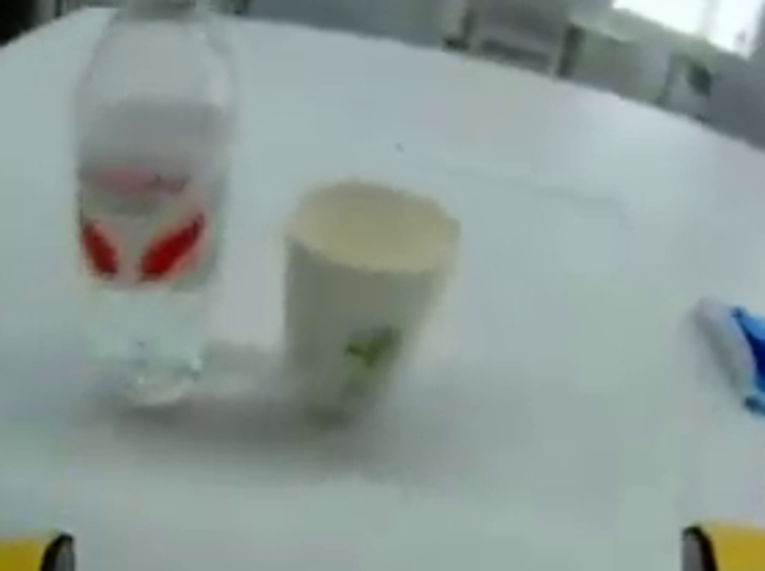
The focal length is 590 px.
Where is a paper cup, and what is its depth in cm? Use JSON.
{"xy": [349, 307], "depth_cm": 20.5}
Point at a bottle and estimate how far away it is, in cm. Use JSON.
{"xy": [158, 86], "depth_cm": 16.0}
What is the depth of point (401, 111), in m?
0.627
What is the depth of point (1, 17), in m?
2.012
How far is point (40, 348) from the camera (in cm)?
23.9
